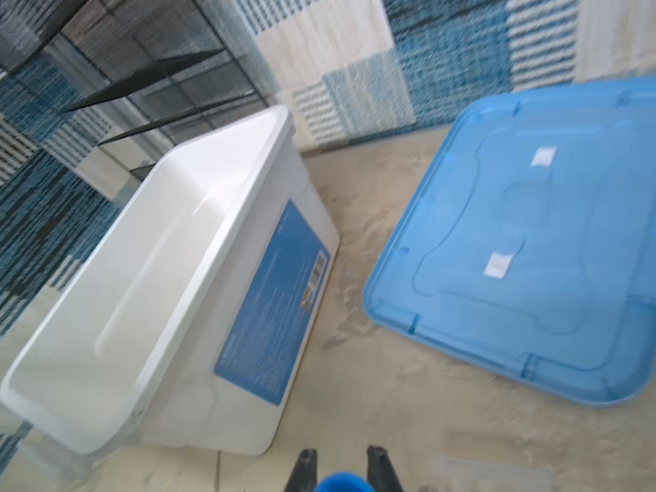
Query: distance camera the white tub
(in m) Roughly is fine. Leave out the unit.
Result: 0.38
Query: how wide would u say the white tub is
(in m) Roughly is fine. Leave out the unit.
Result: 0.29
